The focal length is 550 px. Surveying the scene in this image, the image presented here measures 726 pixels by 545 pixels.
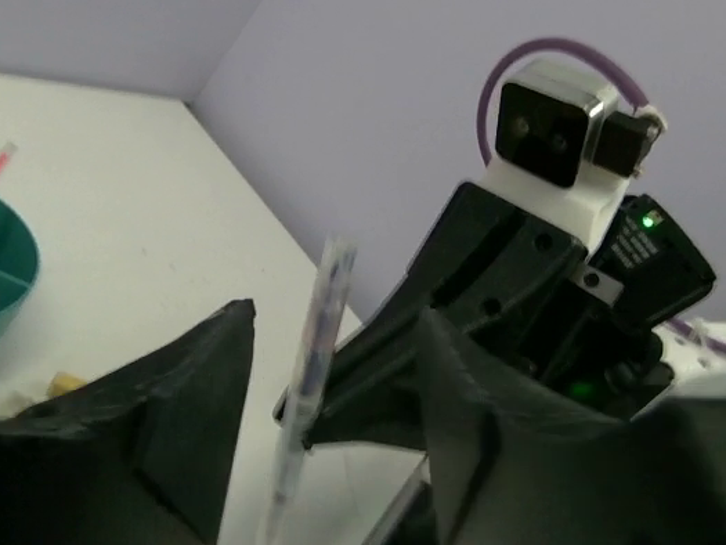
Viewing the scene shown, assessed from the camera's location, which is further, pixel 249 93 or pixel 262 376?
pixel 249 93

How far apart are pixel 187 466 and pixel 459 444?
0.047m

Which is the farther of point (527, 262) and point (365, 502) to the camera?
point (365, 502)

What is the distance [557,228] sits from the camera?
0.672 ft

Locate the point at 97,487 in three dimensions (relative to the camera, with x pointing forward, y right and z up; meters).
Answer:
(0.062, -0.030, -0.025)

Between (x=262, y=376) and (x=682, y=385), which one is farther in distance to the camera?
(x=262, y=376)

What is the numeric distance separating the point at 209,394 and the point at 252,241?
27.47 inches

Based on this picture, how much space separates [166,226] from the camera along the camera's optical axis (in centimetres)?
67.9

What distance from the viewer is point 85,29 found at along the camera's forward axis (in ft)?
2.282

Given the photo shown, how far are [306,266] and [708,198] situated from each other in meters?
0.548

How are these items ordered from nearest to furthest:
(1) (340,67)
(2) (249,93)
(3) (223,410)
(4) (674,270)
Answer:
(3) (223,410) → (4) (674,270) → (1) (340,67) → (2) (249,93)

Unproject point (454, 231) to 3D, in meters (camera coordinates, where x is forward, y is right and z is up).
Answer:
(0.218, 0.036, 0.016)

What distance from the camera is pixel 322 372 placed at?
6.13 inches

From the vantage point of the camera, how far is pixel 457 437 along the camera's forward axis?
8.6 centimetres

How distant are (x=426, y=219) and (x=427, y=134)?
0.409 feet

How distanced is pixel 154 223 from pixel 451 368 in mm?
635

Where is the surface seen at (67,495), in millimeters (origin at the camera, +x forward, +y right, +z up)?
(56, -31, -23)

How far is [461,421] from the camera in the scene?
0.083 meters

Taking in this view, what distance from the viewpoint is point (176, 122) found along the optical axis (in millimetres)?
875

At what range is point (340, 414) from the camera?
0.560 ft

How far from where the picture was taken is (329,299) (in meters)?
0.140

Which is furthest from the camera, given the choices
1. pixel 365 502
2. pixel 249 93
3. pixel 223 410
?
pixel 249 93
